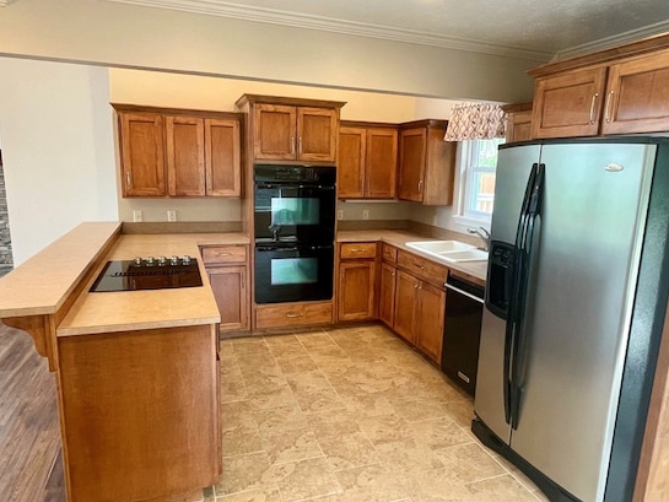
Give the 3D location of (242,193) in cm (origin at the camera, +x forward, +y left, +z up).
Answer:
(437, 87, 55)

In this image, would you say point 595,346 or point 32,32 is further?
point 32,32

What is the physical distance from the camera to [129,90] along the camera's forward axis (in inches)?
162

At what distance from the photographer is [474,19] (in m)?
2.53

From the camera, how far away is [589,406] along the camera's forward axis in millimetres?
1945

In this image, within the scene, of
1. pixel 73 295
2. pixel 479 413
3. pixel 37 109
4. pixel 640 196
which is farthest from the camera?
pixel 37 109

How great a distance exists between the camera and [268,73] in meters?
2.70

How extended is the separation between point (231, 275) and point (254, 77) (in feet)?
6.27

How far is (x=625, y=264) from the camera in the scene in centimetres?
178

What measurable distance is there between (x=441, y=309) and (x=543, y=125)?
1.56 meters

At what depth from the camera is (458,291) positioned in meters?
3.21

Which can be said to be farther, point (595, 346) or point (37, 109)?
point (37, 109)

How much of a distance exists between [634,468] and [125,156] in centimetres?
410

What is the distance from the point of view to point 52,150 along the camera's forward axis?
498 centimetres

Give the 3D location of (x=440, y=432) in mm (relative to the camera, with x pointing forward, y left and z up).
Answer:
(2774, -653, -1122)

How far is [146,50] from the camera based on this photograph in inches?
98.0

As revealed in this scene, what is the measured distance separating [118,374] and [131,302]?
34 centimetres

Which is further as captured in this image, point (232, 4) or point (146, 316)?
point (232, 4)

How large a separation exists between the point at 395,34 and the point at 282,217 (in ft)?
6.17

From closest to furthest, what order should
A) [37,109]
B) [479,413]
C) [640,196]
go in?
[640,196] → [479,413] → [37,109]

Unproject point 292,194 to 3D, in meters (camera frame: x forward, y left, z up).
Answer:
(4.12, 0.37, 0.51)

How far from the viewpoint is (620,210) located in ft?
5.88

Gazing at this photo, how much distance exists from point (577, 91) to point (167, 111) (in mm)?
3197
